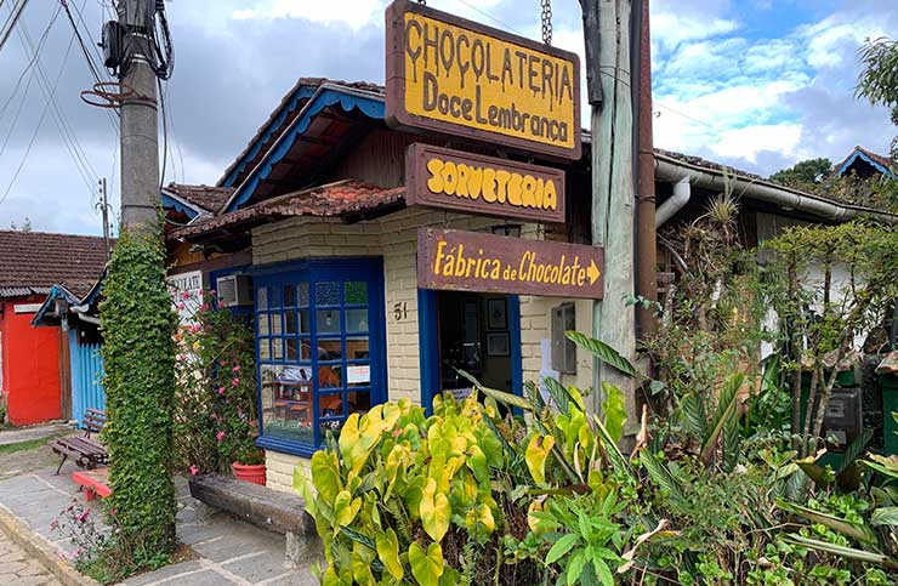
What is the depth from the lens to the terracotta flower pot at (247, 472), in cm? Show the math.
Edge pixels: (232, 472), (266, 475)
Real span parallel to the image plane ≈ 35.3 cm
Span in pixels = √((266 − 232)² + (475 − 472)²) = 34 px
Focal length ≈ 680 px
Depth = focal length × real span ÷ span in pixels = 680 × 35.3 ÷ 34 = 706.0 cm
